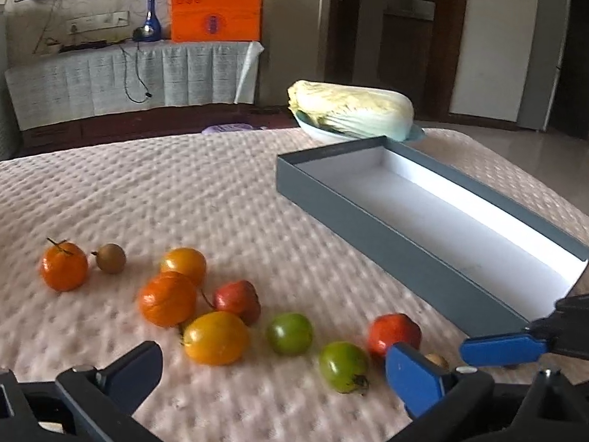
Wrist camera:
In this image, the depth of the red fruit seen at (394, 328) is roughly 0.219 m.
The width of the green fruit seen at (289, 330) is 0.028 m.
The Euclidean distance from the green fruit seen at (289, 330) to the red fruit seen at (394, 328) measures 0.063 m.
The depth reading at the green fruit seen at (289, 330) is 0.228 m.
